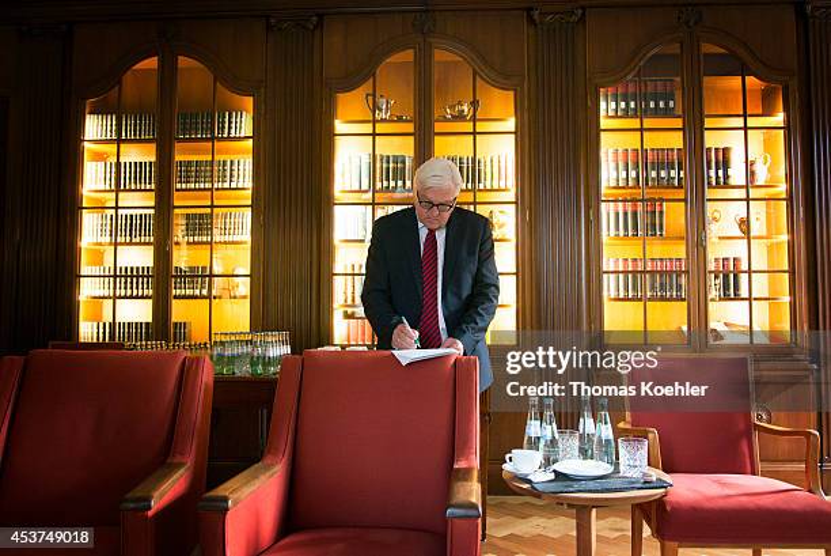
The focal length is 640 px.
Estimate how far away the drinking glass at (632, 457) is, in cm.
225.0
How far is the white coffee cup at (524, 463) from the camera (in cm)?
221.5
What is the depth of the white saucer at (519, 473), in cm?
222.1
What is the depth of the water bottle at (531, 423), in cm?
238.1
